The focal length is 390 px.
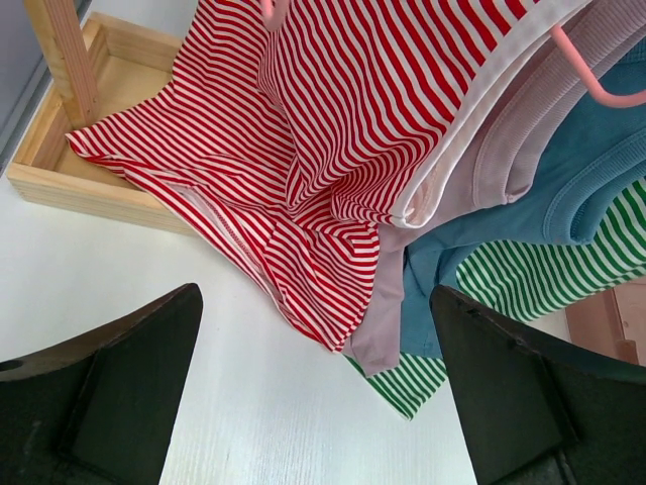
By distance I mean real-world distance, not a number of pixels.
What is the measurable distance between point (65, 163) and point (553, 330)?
65.9 centimetres

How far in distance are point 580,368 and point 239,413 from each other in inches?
14.88

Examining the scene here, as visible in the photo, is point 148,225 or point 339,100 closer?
point 339,100

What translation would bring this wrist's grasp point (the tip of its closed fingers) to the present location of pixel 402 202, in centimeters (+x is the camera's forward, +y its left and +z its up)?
(8.7, -4.9, 4.5)

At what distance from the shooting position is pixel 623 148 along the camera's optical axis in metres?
0.26

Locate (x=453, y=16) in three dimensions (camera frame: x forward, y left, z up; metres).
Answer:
(0.195, -0.065, 0.115)

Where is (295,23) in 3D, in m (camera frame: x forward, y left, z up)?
(0.311, 0.023, 0.177)

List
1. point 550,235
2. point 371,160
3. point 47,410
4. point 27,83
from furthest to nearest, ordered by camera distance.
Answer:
point 27,83, point 550,235, point 371,160, point 47,410

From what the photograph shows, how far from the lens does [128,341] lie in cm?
9.5

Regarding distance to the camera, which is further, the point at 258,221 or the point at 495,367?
the point at 258,221

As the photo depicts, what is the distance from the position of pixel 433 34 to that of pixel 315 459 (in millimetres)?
389

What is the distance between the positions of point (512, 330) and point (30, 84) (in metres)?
0.61

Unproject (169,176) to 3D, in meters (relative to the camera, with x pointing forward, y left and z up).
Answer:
(0.423, 0.168, 0.075)

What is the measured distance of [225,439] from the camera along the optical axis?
383mm

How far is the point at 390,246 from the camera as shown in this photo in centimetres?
40.2

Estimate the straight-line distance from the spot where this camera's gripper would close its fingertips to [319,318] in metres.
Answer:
0.29

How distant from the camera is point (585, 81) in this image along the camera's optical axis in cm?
15.6

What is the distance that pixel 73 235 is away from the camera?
411mm

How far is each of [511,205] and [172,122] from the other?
15.26 inches

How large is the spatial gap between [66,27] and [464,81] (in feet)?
1.17

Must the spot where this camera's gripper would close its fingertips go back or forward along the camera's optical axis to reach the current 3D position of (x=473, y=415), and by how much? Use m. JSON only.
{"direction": "back", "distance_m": 0.036}

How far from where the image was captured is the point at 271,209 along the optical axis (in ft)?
1.43

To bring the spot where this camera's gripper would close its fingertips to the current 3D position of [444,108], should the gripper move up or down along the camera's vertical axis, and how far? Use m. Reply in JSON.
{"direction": "up", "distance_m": 0.096}

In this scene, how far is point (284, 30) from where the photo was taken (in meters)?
0.33

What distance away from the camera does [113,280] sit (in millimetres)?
407

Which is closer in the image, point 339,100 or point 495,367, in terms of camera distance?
point 495,367

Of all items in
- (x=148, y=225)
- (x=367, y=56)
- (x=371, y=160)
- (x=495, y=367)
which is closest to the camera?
(x=495, y=367)
